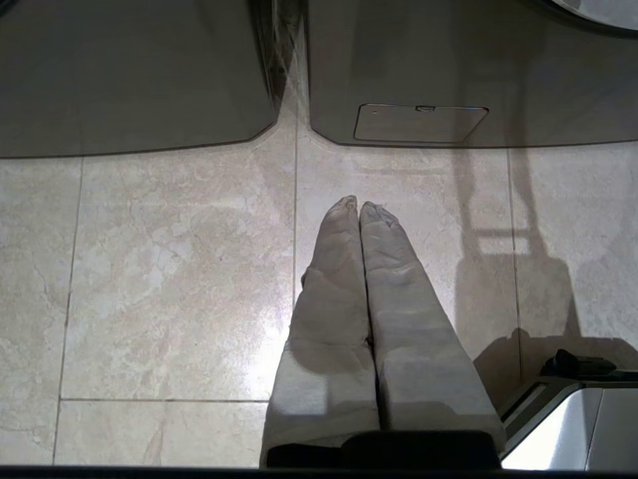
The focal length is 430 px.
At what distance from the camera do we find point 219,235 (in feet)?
2.176

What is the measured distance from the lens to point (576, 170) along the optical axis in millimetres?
684

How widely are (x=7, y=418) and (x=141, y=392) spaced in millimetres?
195

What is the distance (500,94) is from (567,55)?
8.5cm

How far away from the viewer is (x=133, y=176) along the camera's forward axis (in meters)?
0.676

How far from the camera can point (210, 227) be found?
2.182ft

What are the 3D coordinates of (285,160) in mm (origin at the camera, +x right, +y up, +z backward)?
(-52, 123, -684)

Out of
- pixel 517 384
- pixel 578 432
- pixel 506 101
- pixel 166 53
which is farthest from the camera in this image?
pixel 517 384

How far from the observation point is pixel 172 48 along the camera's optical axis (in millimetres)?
434

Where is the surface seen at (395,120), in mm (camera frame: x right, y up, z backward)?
(102, 159, -583)

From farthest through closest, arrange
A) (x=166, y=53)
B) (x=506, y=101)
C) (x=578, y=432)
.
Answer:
1. (x=506, y=101)
2. (x=166, y=53)
3. (x=578, y=432)

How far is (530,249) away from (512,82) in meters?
0.277

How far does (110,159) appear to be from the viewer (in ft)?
2.224

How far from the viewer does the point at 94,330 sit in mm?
639

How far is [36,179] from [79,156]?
0.248ft

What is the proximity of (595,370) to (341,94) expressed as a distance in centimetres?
42.0

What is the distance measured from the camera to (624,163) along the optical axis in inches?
27.03

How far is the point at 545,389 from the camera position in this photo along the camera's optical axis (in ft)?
1.348

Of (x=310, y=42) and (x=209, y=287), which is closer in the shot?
(x=310, y=42)

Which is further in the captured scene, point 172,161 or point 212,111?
point 172,161

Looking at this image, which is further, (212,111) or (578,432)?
(212,111)

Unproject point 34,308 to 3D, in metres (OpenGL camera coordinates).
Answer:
(-0.422, -0.102, -0.645)

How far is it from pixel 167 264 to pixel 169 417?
0.220 meters
